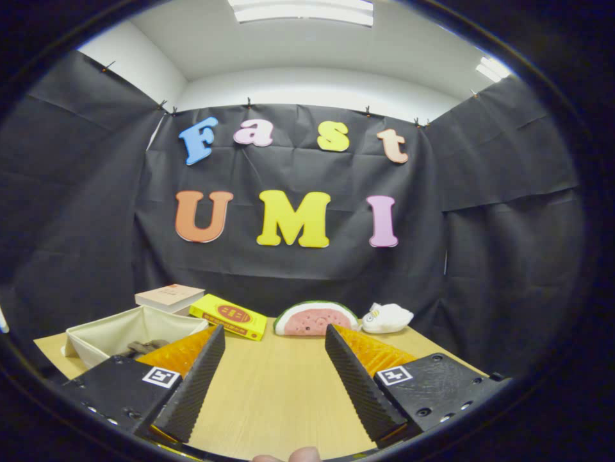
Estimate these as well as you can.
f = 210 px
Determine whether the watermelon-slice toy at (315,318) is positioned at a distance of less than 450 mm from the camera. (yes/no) no
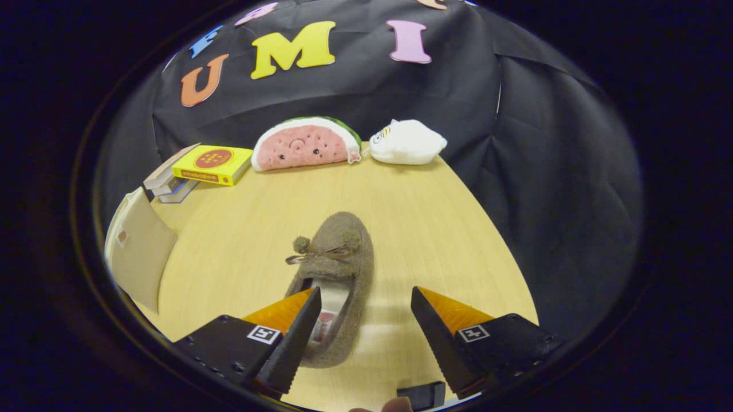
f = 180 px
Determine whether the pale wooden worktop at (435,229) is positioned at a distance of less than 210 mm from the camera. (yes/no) no
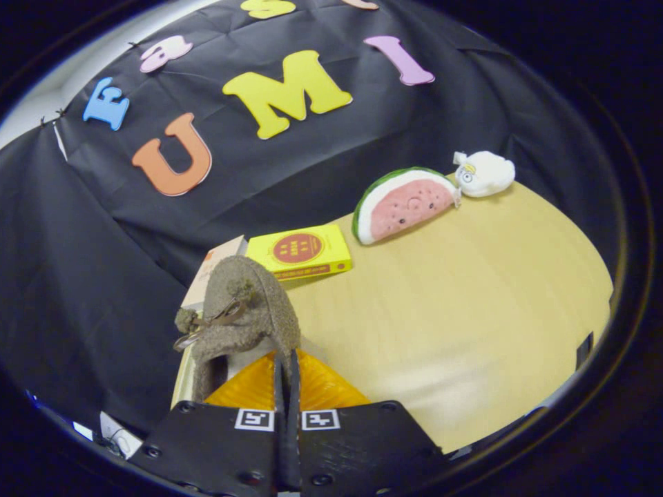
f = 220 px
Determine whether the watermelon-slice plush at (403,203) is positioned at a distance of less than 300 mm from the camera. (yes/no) no
